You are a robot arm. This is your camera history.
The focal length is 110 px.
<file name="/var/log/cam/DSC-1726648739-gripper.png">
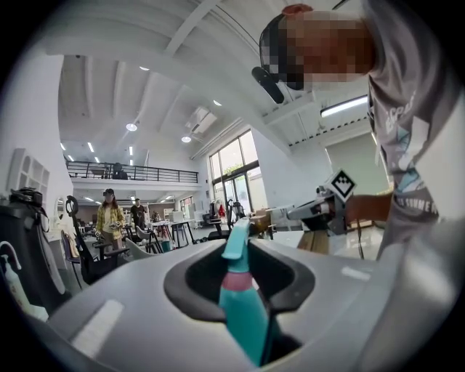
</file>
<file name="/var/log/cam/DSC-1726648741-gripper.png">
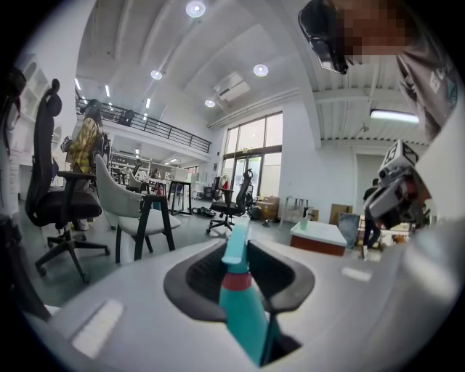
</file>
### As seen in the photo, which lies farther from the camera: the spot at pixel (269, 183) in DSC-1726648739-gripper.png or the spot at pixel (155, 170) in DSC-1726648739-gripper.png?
In terms of distance to the camera, between the spot at pixel (269, 183) in DSC-1726648739-gripper.png and the spot at pixel (155, 170) in DSC-1726648739-gripper.png the larger belongs to the spot at pixel (155, 170) in DSC-1726648739-gripper.png.

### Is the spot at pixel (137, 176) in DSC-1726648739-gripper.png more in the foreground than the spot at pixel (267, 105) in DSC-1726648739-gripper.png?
Nope

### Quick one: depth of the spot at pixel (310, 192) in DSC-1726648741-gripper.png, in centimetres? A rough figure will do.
The spot at pixel (310, 192) in DSC-1726648741-gripper.png sits 300 cm from the camera.

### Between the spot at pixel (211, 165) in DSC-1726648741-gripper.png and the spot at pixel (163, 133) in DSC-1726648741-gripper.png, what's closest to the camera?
Comparing how far the spot at pixel (211, 165) in DSC-1726648741-gripper.png and the spot at pixel (163, 133) in DSC-1726648741-gripper.png are from the camera, the nearer is the spot at pixel (163, 133) in DSC-1726648741-gripper.png.

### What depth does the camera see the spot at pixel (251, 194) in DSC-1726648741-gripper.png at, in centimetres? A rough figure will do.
From where the picture was taken, the spot at pixel (251, 194) in DSC-1726648741-gripper.png is about 355 cm away.

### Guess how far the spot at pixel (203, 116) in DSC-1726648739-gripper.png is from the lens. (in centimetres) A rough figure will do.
From the lens, the spot at pixel (203, 116) in DSC-1726648739-gripper.png is about 454 cm away.

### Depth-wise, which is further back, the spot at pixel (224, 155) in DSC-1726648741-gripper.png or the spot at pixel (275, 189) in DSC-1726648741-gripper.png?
When the spot at pixel (224, 155) in DSC-1726648741-gripper.png and the spot at pixel (275, 189) in DSC-1726648741-gripper.png are compared by camera distance, the farther is the spot at pixel (224, 155) in DSC-1726648741-gripper.png.

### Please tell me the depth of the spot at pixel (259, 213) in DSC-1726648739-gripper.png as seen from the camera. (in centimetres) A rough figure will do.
The estimated depth of the spot at pixel (259, 213) in DSC-1726648739-gripper.png from the camera is 384 cm.

